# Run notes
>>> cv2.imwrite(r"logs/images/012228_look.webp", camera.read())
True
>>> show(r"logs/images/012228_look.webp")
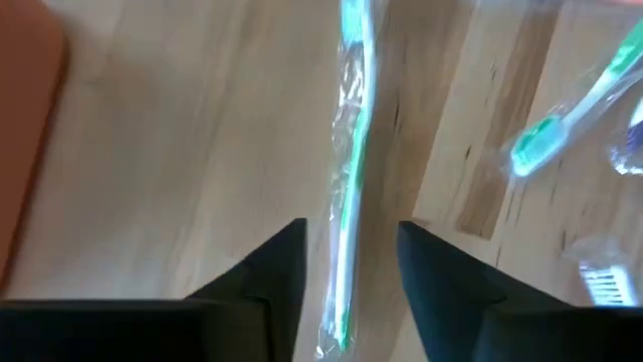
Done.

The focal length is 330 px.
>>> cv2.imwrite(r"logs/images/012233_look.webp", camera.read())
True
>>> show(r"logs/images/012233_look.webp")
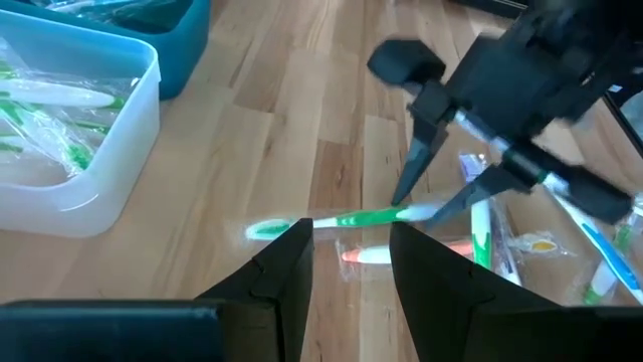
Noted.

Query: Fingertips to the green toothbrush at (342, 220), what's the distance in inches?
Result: approx 5.8 inches
